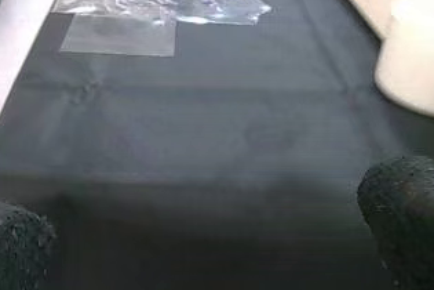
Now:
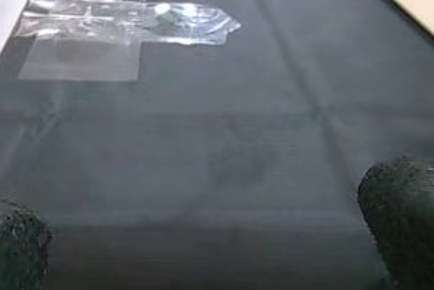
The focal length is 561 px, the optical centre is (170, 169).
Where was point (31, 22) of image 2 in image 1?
[68, 0]
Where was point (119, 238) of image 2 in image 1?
[162, 197]
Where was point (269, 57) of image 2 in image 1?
[299, 38]
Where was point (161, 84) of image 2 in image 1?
[197, 60]
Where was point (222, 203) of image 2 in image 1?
[259, 169]
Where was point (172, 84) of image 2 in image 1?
[208, 60]
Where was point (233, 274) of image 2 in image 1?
[269, 233]
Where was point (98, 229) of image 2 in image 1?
[142, 188]
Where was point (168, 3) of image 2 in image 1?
out of view
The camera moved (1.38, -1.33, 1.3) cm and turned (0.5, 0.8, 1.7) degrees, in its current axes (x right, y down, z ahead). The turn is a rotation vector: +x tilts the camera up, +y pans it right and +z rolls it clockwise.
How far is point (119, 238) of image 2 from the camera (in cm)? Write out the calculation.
In image 1: (162, 197)
Lens distortion: small
Without the rotation = (162, 197) rotated by (-0.5, -0.8, -1.7) degrees = (155, 202)
Disparity in x = 155 - 119 = 36 px
Pixels from centre = 155 - 170 = -15 px
Depth = (focal length × move right - pixels from centre × move ahead) / disparity = (561 × 1.38 - (-15) × 1.3) / 36 = (774.18 - (-19.5)) / 36 = 793.68 / 36 = 22.0 cm
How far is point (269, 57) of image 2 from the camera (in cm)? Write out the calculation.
In image 1: (299, 38)
Lens distortion: small
Without the rotation = (299, 38) rotated by (-0.5, -0.8, -1.7) degrees = (287, 40)
Disparity in x = 287 - 269 = 18 px
Pixels from centre = 287 - 170 = 117 px
Depth = (focal length × move right - pixels from centre × move ahead) / disparity = (561 × 1.38 - 117 × 1.3) / 18 = (774.18 - 152.1) / 18 = 622.08 / 18 = 34.6 cm
